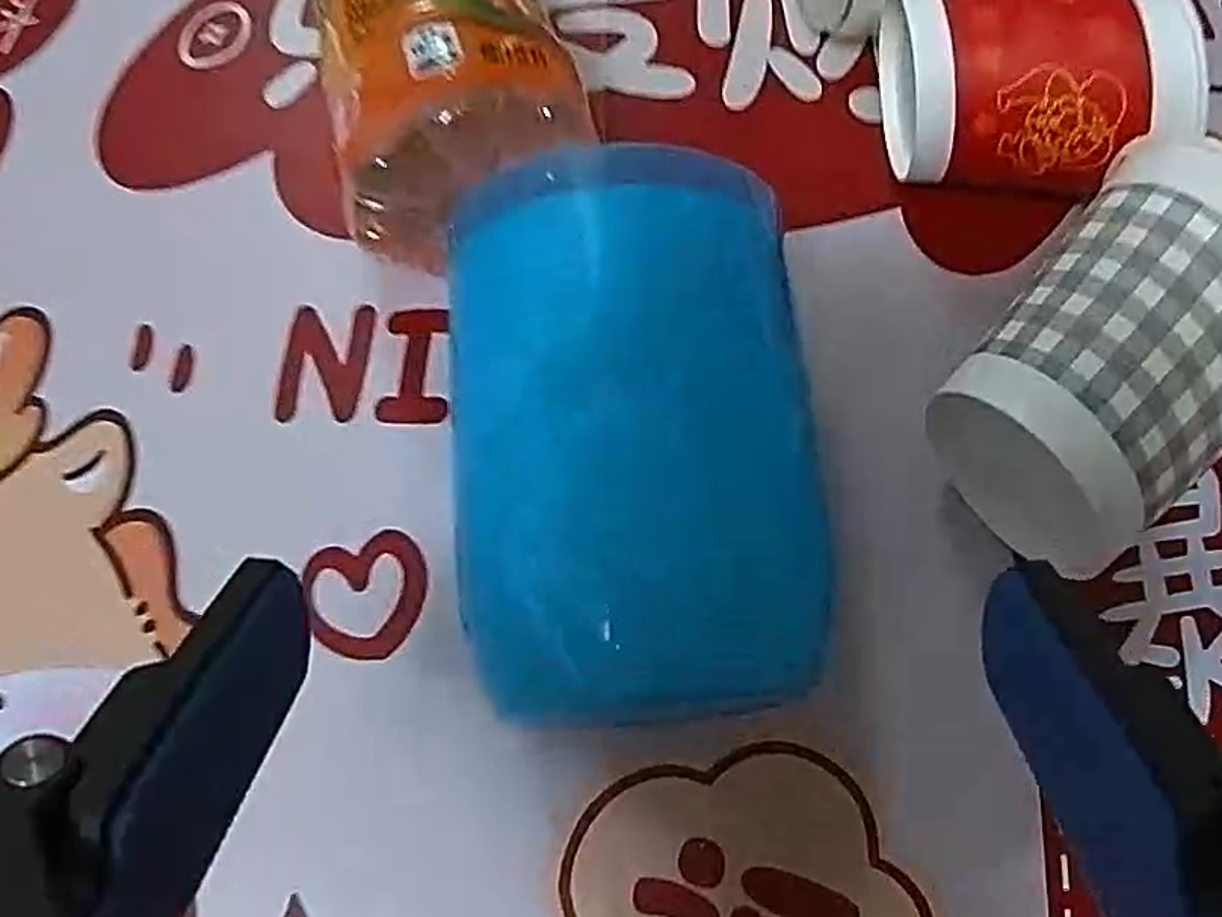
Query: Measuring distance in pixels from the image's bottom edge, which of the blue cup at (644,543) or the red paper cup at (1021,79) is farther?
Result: the red paper cup
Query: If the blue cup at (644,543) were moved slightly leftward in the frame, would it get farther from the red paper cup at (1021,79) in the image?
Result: yes
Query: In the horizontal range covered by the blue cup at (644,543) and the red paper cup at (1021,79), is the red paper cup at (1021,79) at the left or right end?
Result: right
